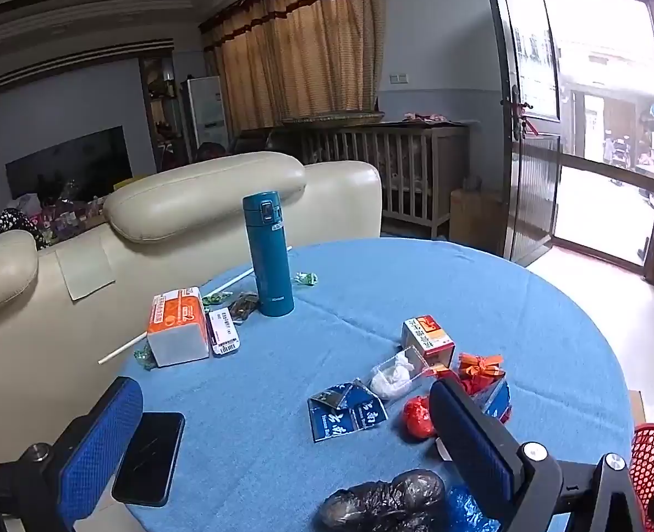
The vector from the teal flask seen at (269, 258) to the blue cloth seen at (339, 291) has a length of 18.1 cm.
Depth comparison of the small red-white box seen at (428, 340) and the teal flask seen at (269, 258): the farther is the teal flask.
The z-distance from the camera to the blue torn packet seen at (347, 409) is 40.5 cm.
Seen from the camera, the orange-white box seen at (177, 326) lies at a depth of 47.1 cm.
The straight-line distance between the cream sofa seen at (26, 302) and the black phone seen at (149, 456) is 44.3 cm.
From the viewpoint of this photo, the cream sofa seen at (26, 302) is 47.1 cm away.
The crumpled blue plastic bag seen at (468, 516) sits 22.1 cm from the camera.
